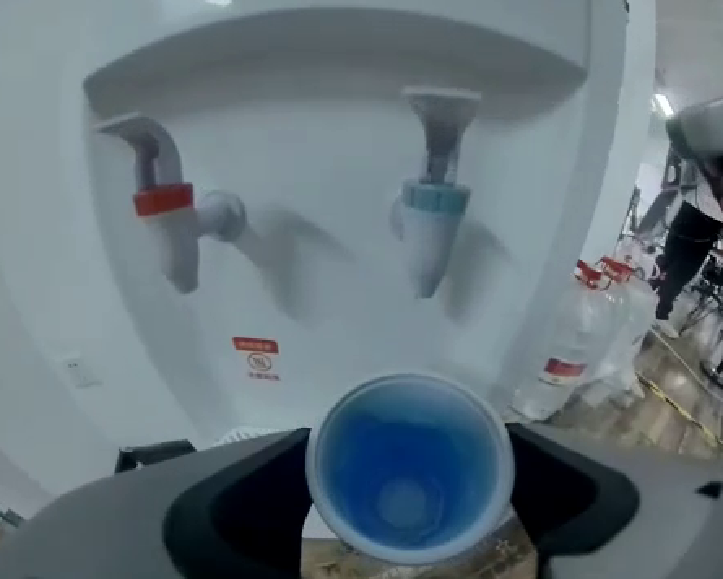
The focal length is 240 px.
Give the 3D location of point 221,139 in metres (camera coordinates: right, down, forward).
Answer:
(-0.076, -0.080, 0.116)

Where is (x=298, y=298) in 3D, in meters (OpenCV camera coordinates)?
(-0.040, 0.005, 0.156)

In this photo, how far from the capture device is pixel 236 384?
19.0 cm

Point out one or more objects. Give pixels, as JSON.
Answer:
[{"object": "blue cup", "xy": [410, 465]}, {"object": "red tap", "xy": [171, 208]}]

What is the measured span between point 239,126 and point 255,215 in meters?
0.048

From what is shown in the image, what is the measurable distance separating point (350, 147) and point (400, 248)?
0.060m

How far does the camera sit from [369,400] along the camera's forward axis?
9.8cm

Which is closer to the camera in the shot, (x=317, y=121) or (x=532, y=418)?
(x=317, y=121)

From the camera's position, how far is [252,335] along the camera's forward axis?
169 millimetres

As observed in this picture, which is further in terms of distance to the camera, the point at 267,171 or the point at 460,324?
the point at 460,324

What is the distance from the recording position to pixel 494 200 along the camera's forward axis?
0.398ft

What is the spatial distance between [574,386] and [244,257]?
38.17 inches

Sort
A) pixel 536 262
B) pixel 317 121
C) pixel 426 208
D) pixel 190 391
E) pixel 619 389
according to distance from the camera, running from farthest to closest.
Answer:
pixel 619 389 > pixel 190 391 > pixel 536 262 > pixel 317 121 > pixel 426 208

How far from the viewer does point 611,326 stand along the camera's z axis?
0.546 meters

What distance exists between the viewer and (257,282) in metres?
0.151

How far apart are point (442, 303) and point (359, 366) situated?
7.8cm

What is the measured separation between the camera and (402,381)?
9.9cm

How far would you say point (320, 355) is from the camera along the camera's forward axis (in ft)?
0.575
